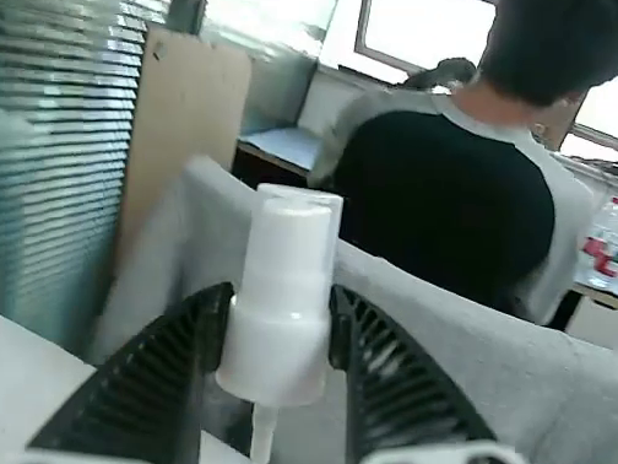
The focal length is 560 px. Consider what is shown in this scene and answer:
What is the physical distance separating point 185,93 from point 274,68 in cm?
58.0

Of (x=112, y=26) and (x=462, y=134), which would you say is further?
(x=112, y=26)

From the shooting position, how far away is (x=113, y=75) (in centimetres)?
112.9

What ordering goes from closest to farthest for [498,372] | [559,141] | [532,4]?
[498,372]
[532,4]
[559,141]

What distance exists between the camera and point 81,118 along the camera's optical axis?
1.082 meters

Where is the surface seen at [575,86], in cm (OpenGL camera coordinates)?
(34.4, 18.8, -72.4)

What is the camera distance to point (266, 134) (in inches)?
79.64

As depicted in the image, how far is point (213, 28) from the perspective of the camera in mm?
1465

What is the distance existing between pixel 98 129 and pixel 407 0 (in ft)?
5.365

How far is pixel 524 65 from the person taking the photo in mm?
717

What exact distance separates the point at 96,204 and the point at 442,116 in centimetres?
77.2

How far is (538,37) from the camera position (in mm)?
696

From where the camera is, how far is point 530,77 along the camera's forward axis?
2.368 feet

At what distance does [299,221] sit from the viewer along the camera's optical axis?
0.123 metres

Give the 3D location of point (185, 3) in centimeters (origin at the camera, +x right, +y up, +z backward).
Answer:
(-29.0, 53.8, -128.1)

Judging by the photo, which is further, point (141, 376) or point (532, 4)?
point (532, 4)

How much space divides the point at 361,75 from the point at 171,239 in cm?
199.1
